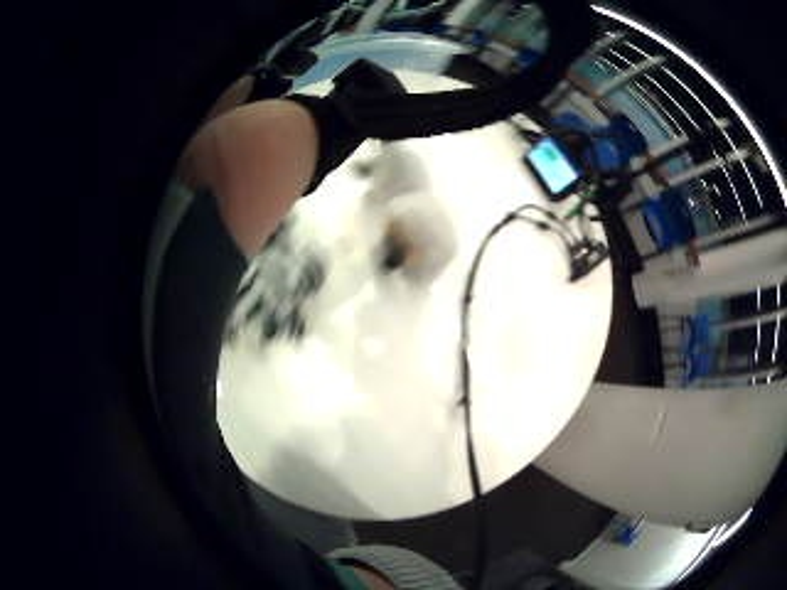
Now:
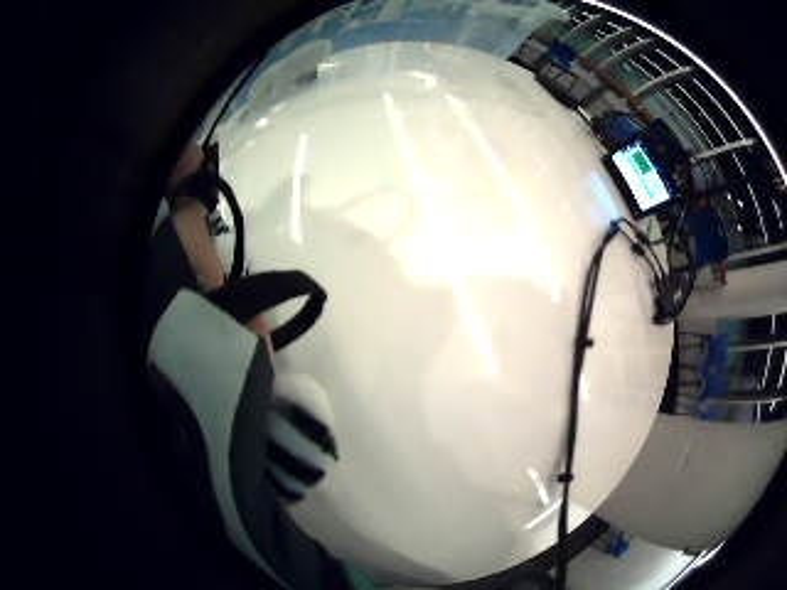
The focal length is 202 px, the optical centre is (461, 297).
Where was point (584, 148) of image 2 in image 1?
[503, 154]
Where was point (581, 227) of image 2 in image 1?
[477, 214]
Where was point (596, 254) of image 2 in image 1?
[490, 235]
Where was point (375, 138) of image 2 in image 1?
[338, 176]
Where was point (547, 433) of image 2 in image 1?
[446, 352]
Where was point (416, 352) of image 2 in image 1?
[355, 285]
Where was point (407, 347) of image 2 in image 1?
[350, 283]
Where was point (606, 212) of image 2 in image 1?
[511, 201]
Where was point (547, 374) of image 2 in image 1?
[438, 306]
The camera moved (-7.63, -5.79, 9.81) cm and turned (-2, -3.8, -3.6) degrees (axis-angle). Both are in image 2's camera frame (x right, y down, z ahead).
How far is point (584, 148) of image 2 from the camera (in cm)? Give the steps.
Match in image 1: (503, 154)
Lens distortion: too large to triangulate
Estimated depth ≈ 23.6 cm
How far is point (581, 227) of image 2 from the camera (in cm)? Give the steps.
Match in image 1: (477, 214)
Lens distortion: too large to triangulate
Estimated depth ≈ 17.9 cm
